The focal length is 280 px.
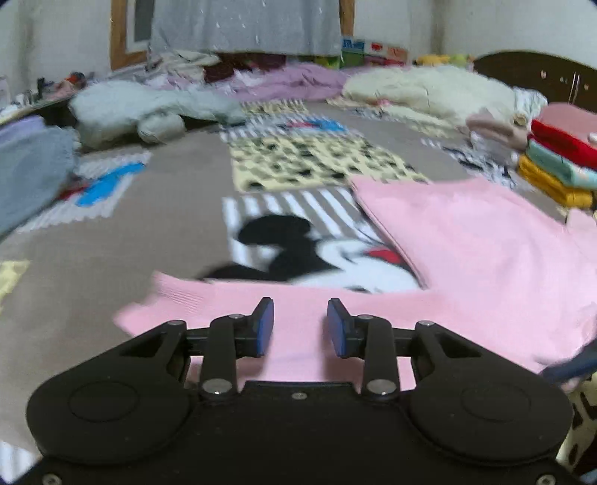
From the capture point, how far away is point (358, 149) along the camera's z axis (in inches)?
21.03

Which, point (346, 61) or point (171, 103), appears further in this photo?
point (346, 61)

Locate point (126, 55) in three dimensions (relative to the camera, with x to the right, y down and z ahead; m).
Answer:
(-1.073, -1.142, 1.175)

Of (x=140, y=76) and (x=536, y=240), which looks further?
(x=140, y=76)

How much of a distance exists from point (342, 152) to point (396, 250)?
1.018 ft

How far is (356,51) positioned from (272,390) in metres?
1.982

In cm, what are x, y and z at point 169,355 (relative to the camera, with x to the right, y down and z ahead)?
(-3.9, 3.4, 7.1)

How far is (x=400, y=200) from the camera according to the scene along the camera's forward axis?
0.333 metres

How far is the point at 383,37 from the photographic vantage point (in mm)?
1505

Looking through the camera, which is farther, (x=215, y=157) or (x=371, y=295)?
(x=215, y=157)

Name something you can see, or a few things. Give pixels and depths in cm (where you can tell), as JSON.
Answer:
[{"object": "cream fluffy blanket", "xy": [429, 90], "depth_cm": 92.9}, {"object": "dark headboard", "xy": [541, 71]}, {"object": "pink garment", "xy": [466, 239], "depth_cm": 27.4}, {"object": "patchwork bedspread", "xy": [157, 231], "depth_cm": 27.5}]

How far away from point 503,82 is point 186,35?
1.827 metres

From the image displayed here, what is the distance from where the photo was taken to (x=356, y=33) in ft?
4.794

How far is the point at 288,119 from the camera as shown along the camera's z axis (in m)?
0.801

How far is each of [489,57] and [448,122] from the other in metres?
0.936

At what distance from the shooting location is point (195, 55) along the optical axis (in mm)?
1164

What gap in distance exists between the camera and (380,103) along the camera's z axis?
1.079 meters

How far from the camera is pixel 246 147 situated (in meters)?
0.529
